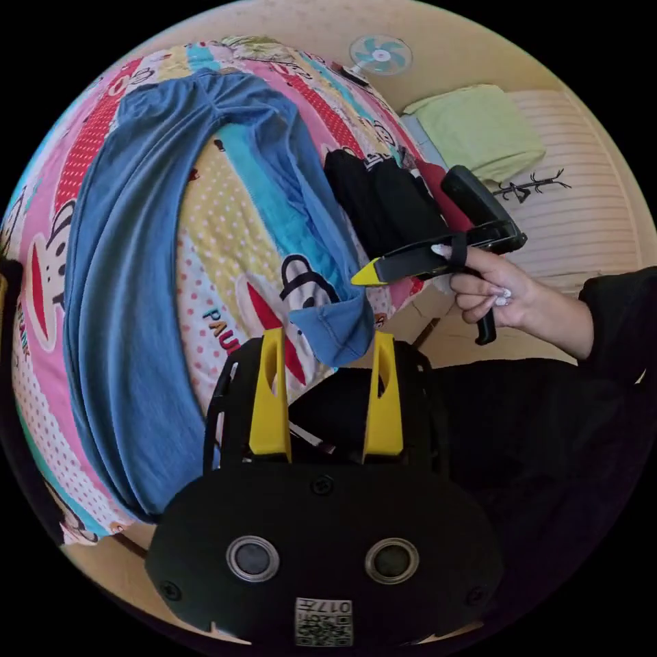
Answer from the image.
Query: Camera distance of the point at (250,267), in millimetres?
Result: Its depth is about 256mm.
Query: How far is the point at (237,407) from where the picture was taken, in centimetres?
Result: Somewhere near 7.4cm.
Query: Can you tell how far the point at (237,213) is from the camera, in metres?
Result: Close to 0.240m.
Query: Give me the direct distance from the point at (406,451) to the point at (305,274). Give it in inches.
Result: Estimated: 11.8in.
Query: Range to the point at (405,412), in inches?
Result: The point at (405,412) sits about 2.9in away.
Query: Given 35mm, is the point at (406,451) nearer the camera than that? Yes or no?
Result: no
